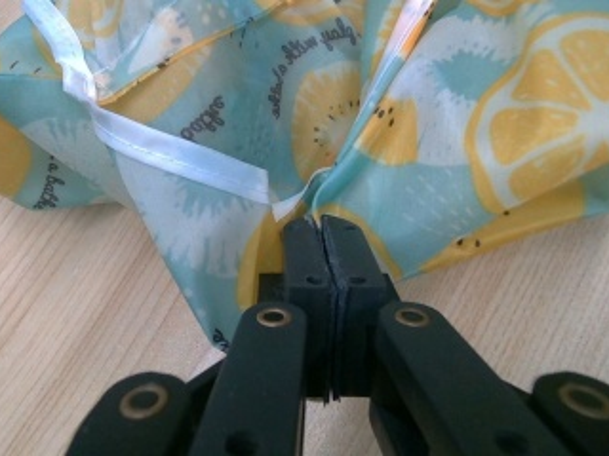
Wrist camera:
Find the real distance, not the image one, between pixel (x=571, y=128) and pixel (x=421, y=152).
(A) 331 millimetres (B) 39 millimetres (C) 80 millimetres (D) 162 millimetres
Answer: (B) 39 millimetres
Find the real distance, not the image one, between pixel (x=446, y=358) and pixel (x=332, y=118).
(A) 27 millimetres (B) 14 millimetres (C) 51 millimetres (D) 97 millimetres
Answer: (D) 97 millimetres
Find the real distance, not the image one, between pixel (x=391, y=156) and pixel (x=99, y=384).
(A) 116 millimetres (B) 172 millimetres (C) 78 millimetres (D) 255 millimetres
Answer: (A) 116 millimetres
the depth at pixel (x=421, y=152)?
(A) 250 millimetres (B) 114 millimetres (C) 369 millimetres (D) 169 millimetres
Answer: (B) 114 millimetres
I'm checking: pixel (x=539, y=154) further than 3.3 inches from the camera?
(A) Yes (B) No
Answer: (A) Yes
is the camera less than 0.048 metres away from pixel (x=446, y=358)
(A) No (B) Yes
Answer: (A) No
